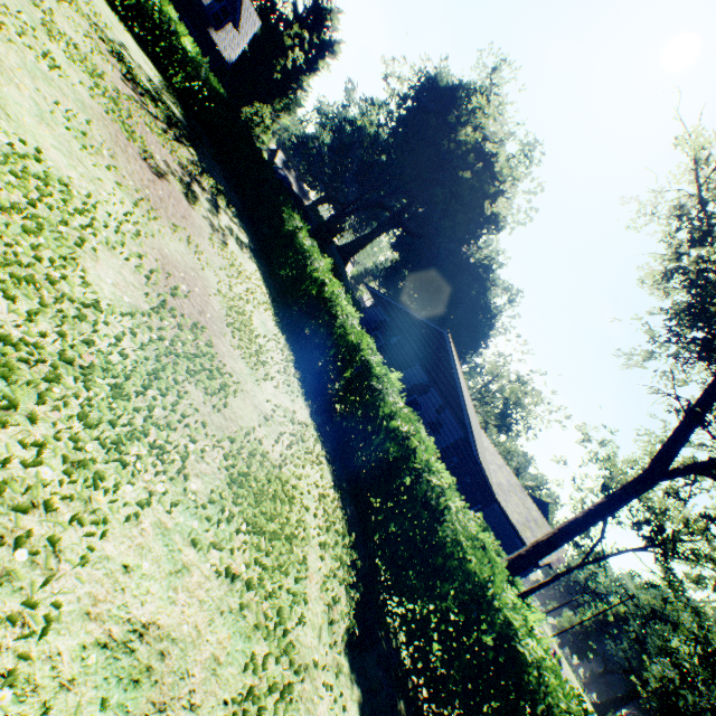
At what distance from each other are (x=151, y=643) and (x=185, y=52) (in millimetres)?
26505

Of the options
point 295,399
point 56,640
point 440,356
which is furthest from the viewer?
point 440,356

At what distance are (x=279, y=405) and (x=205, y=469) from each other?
11.5 feet

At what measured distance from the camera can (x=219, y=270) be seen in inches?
378

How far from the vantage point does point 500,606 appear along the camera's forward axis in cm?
745

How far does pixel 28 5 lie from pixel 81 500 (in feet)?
38.6

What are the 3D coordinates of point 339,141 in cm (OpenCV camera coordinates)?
(-376, -4410, 7294)

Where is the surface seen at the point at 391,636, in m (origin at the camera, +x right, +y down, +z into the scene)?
(0.81, 6.82, 8.78)

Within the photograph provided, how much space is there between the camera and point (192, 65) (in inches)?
794

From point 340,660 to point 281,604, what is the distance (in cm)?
302

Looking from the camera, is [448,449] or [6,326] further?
[448,449]

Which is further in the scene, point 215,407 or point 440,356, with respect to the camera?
point 440,356

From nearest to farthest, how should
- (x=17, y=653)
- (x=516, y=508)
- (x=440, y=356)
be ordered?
(x=17, y=653), (x=440, y=356), (x=516, y=508)

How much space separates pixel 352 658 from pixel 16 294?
7.67 metres

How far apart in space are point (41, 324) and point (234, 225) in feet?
40.2

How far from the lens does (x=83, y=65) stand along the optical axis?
9156 mm

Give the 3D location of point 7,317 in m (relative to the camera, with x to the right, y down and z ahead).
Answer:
(-3.20, -0.37, 3.26)

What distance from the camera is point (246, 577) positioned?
14.1 ft

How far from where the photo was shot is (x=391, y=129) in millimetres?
51500

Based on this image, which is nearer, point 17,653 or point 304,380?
point 17,653

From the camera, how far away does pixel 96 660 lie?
8.29 ft

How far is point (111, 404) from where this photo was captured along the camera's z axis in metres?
3.67

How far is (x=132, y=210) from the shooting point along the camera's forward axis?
717 centimetres
